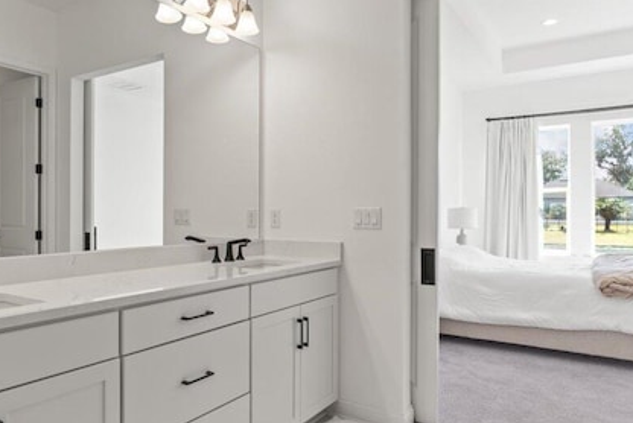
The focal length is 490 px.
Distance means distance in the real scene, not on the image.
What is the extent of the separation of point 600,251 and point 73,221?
20.6 feet

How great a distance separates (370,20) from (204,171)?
1.19m

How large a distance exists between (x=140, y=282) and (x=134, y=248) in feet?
1.57

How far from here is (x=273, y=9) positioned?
2.93 meters

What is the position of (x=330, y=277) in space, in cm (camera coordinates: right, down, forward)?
(7, 35, 265)

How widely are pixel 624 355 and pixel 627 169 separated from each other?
320cm

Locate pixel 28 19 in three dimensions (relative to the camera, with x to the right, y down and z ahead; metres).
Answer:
(-1.11, -0.74, 1.78)

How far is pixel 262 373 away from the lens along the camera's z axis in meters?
2.12

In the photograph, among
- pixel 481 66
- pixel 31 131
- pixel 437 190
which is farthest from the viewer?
pixel 481 66

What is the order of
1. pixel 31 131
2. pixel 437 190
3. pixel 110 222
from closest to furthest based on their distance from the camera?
pixel 31 131 → pixel 110 222 → pixel 437 190

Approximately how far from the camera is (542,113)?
21.3ft

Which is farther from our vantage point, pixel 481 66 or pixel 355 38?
pixel 481 66

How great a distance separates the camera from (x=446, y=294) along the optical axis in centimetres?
441

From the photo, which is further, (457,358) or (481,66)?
(481,66)

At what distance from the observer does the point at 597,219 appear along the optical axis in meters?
6.41

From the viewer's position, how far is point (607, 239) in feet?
21.0

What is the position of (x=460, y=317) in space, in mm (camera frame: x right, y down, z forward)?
(1177, 879, 4316)

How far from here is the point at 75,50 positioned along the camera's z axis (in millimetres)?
1938

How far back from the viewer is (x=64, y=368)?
1.30 meters

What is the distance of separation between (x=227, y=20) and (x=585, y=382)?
10.5 feet

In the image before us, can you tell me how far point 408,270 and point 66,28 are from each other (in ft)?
6.38

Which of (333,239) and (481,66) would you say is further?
(481,66)

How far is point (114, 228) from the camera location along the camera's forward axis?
7.04ft
